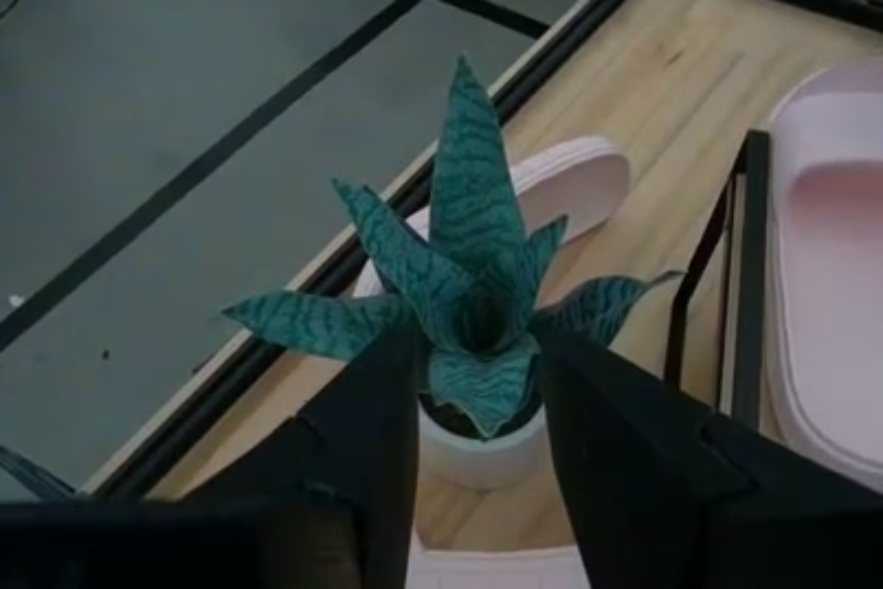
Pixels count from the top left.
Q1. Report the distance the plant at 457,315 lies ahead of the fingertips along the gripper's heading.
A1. 229 millimeters

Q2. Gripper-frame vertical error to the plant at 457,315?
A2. down: 102 millimeters

